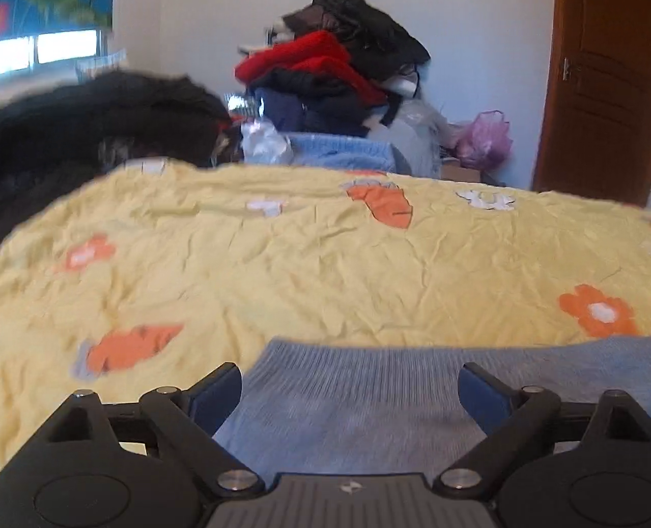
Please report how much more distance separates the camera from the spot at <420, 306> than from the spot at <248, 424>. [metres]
0.13
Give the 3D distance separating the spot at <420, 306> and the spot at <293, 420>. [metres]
0.16
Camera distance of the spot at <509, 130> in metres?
2.05
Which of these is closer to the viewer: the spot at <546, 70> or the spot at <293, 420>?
spot at <293, 420>
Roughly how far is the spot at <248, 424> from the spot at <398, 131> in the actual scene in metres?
1.74
